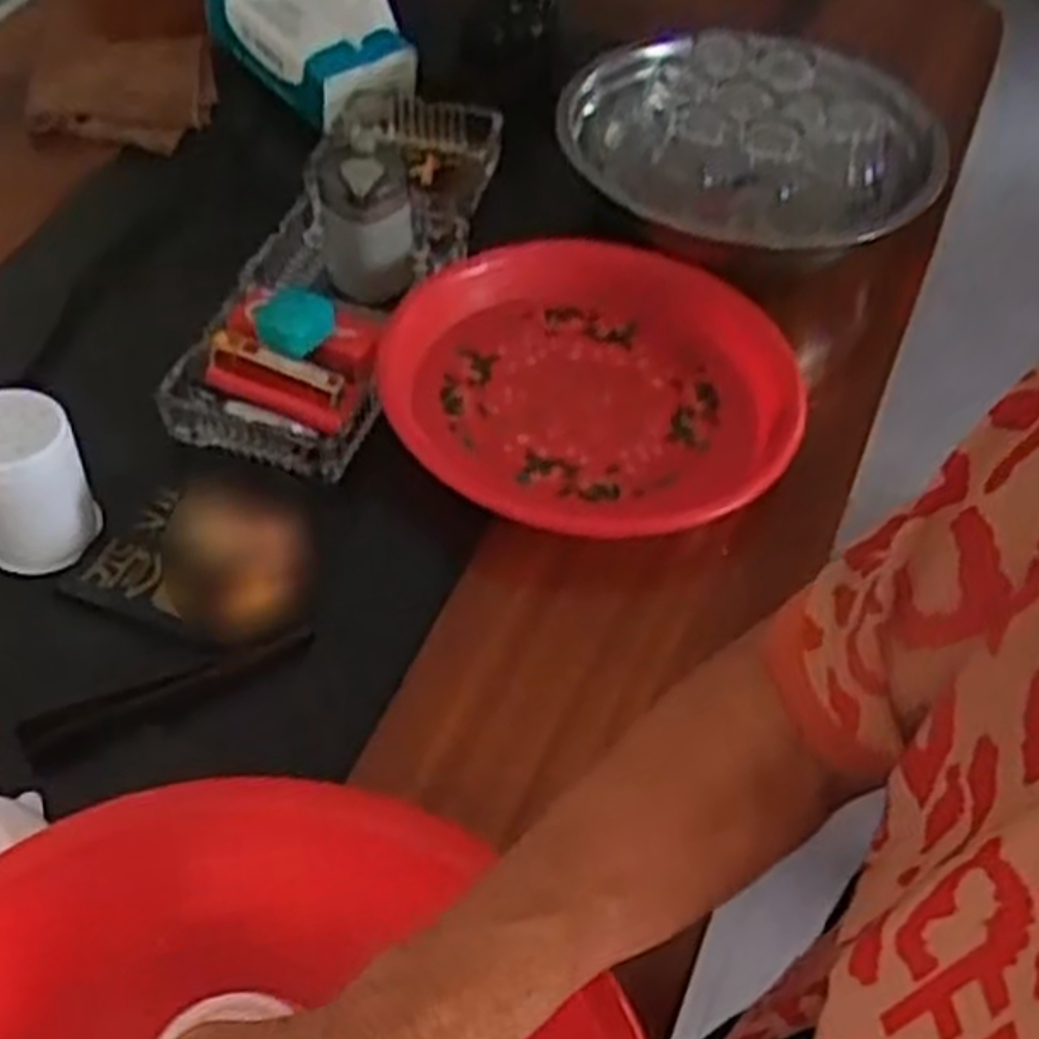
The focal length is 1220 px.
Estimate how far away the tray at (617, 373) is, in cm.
75.3
